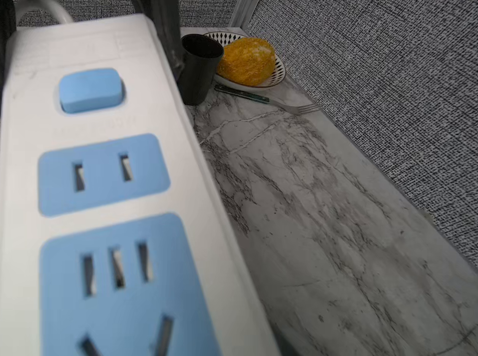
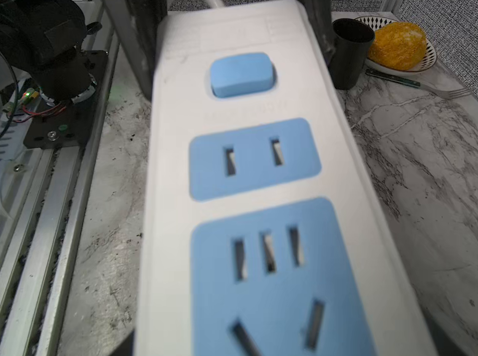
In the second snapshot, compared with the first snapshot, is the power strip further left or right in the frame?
right
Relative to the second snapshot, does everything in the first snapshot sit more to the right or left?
left
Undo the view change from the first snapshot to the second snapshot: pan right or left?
right
